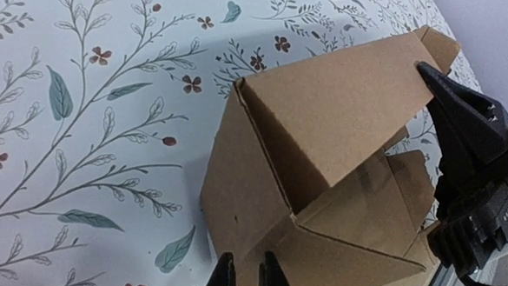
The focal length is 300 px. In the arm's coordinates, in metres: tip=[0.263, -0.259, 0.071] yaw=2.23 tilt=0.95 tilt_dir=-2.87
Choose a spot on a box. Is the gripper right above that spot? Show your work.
Box: at (303, 186)
Spot straight below the gripper: (187, 253)
Error right in the picture ≈ 0.011 m
Error up in the picture ≈ 0.027 m
Picture right, in the arm's axes = (cos(yaw), sin(yaw)) = (cos(2.23), sin(2.23)) = (-0.612, 0.790)
Picture up, in the arm's axes = (-sin(yaw), cos(yaw)) = (-0.790, -0.612)
Move = error right × picture right + error up × picture up = 0.011 × (-0.612, 0.790) + 0.027 × (-0.790, -0.612) = (-0.028, -0.008) m
New position = tip + move = (0.263, -0.259) + (-0.028, -0.008) = (0.235, -0.267) m
Distance to move = √((-0.028)² + (-0.008)²) = 0.029 m
Lined up (within 0.02 m)? 0.029 ≥ 0.02, so no
